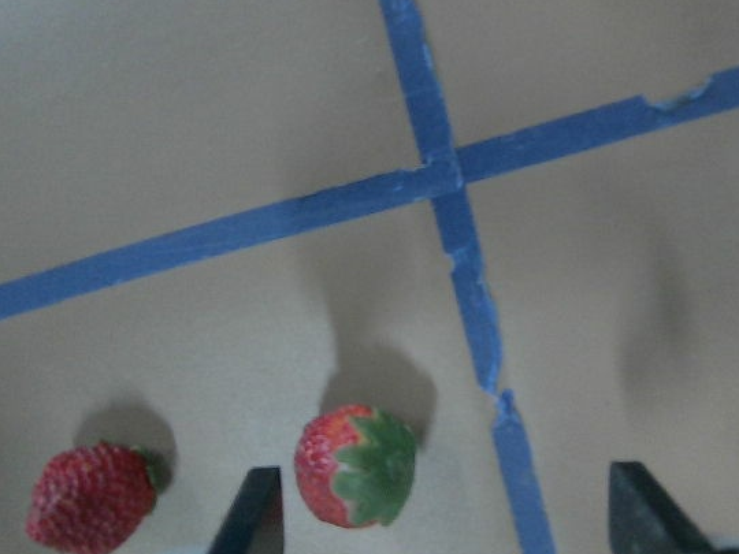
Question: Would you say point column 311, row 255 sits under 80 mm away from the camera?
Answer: Nope.

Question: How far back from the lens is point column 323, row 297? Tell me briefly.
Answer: Depth: 179 mm.

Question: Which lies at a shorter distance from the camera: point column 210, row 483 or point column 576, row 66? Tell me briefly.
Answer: Point column 576, row 66 is nearer.

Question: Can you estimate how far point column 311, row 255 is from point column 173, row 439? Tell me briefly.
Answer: It comes to 72 mm.

